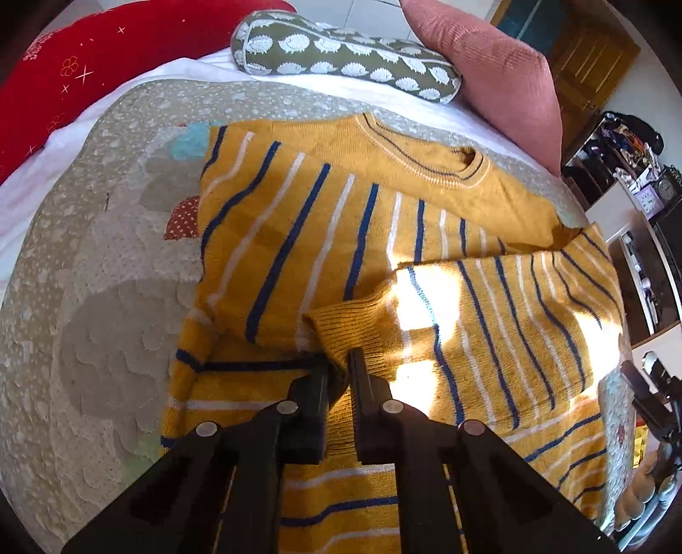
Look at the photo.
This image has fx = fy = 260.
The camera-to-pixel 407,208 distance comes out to 0.191 m.
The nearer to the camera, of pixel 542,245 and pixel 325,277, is pixel 325,277.
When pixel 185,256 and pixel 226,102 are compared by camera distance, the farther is pixel 226,102.
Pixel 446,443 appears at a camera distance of 0.064 m.
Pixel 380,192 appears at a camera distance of 0.191 m.
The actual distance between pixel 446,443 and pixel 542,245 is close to 0.274 m.
